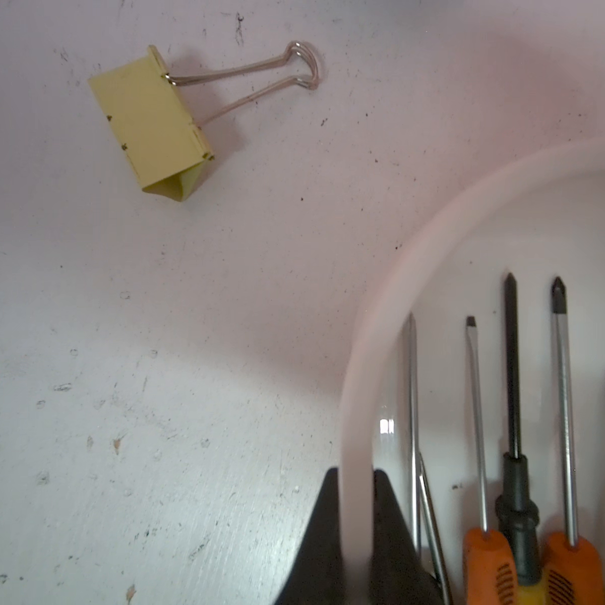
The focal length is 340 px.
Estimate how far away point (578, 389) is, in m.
0.15
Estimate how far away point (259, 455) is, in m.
0.16
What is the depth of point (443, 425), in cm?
14.9
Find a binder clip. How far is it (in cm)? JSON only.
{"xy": [161, 137], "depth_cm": 14.2}
